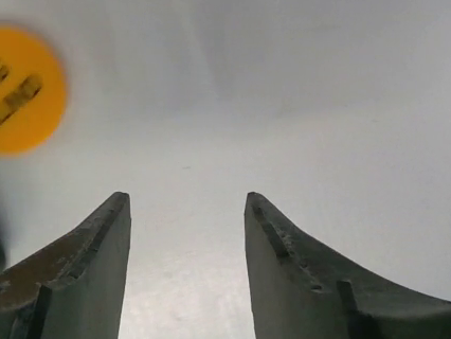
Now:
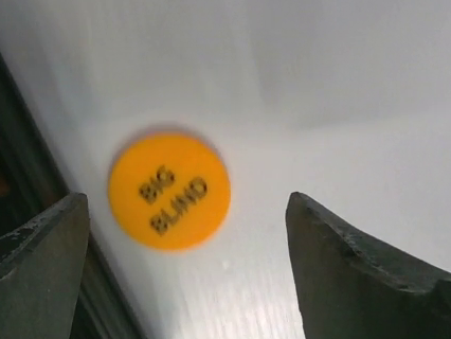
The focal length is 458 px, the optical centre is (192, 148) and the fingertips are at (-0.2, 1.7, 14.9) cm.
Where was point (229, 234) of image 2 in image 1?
[61, 144]
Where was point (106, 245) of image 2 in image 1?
out of view
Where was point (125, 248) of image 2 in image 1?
out of view
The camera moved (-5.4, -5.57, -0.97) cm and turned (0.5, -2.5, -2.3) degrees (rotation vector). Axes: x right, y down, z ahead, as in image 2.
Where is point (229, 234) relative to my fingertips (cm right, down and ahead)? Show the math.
Same point in image 1: (61, 144)
Lens distortion: small
With the camera's turn undone = (61, 144) rotated by (-0.5, 2.5, 2.3) degrees = (83, 143)
Shift in x = 83 - 229 = -146 px
Pixels from centre = 83 - 192 = -109 px
Depth = (focal length * move right - pixels from centre * move ahead) / shift = (458 * (-5.4) - (-109) * (-0.97)) / (-146) = (-2473.2 - 105.73) / (-146) = -2578.93 / (-146) = 17.7 cm
Right of the camera = (x - centre x) * depth / focal length = (229 - 192) * 17.7 / 458 = 1.4 cm
Down from the camera = (y - centre y) * depth / focal length = (234 - 148) * 17.7 / 458 = 3.3 cm
From the fingertips = (right, down, depth) - fingertips = (1.4, 3.3, 17.7) - (-0.2, 1.7, 14.9) = (1.6, 1.6, 2.8) cm
Is that point where the fingertips would close? no
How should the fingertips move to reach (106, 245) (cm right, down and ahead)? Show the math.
Same point in image 1: out of view, so can't triangulate
Depth: about 18.9 cm
Right of the camera = (x - centre x) * depth / focal length = (106 - 192) * 18.9 / 458 = -3.5 cm
Down from the camera = (y - centre y) * depth / focal length = (245 - 148) * 18.9 / 458 = 4.0 cm
From the fingertips = (right, down, depth) - fingertips = (-3.5, 4.0, 18.9) - (-0.2, 1.7, 14.9) = (-3.3, 2.3, 4.0) cm
Is that point where the fingertips would close? no
